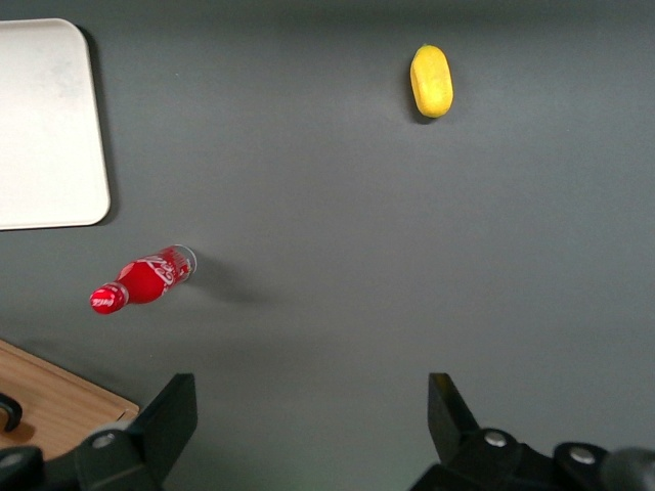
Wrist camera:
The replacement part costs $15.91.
(1) In the actual world, the coke bottle at [142, 281] is how far from the tray at [46, 133]? [millimetres] A rough figure will do.
Solution: ~277 millimetres
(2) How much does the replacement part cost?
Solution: The replacement part costs $15.91.
(3) The coke bottle at [142, 281] closer than 180 millimetres to the lens? Return a boolean.
Solution: false
(4) Estimate the camera's range to the tray at [46, 133]. [millimetres] A rough figure will do.
Solution: ~526 millimetres
(5) Estimate the distance from the camera to the spot at [398, 120]. [millimetres] A rough figure will do.
Solution: ~526 millimetres
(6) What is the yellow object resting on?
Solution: The grey surface
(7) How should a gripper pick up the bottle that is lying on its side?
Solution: Gently, across its middle
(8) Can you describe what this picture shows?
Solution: A grey surface holds a pale rounded-corner tray, a red-labelled bottle on its side, a yellow oblong object and part of a wooden item with a black handle, with black gripper parts along the bottom edge.
